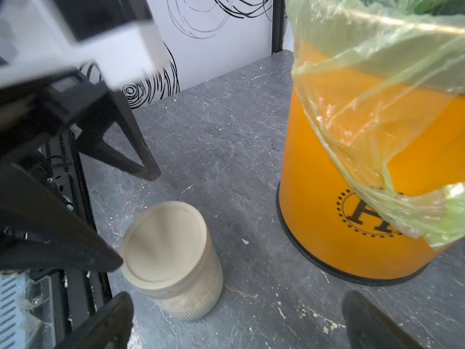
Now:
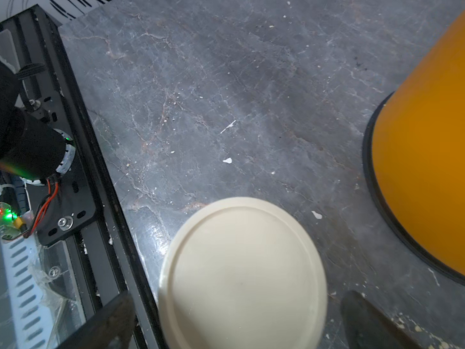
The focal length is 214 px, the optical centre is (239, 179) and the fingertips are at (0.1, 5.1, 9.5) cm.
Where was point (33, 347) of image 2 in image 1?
out of view
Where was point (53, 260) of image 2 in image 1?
[37, 293]
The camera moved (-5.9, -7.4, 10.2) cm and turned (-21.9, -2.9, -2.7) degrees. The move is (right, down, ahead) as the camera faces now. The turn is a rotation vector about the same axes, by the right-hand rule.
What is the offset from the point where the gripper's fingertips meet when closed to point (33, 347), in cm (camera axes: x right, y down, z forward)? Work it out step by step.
Match in image 1: out of view, so can't triangulate
Depth ≈ 21.2 cm
Right of the camera ≈ -20.4 cm
Down from the camera ≈ 15.6 cm
Offset = (right, down, depth) - fingertips = (-20.4, 15.6, 21.2) - (0.1, 5.1, 9.5) = (-20.5, 10.5, 11.7) cm
Between the fingers? no
